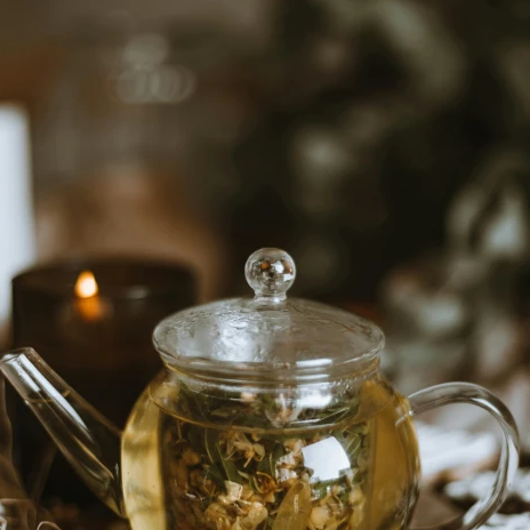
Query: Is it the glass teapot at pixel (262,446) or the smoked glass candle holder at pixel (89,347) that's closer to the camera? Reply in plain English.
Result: It's the glass teapot.
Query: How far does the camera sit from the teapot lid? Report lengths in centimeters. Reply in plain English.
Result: It's 46 centimeters away.
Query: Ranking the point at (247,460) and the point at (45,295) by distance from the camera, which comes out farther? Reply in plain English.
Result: It's the point at (45,295).
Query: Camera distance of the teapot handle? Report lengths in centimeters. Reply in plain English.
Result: Estimated at 47 centimeters.
